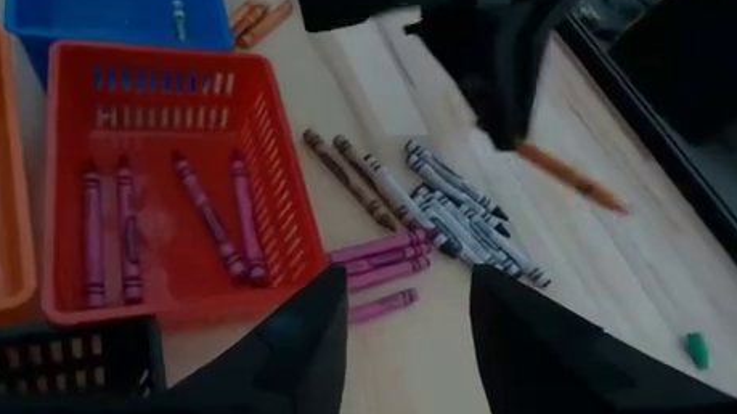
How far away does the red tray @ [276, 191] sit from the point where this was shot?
277 mm
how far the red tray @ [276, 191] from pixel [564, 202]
251 mm
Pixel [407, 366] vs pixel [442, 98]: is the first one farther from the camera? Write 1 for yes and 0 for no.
0
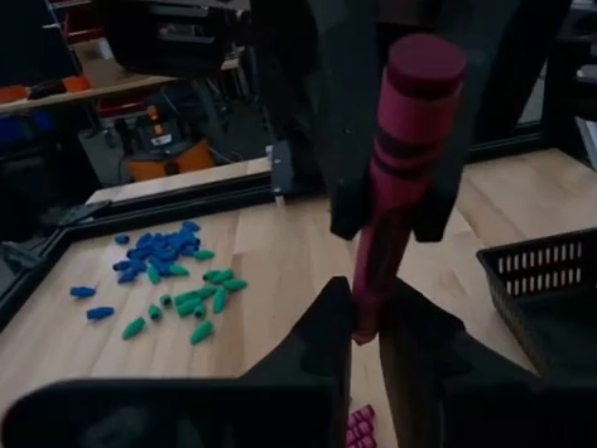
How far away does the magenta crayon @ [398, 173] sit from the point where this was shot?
57 mm
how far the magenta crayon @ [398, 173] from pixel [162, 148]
2443 mm
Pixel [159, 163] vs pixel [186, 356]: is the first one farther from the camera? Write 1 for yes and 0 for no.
1
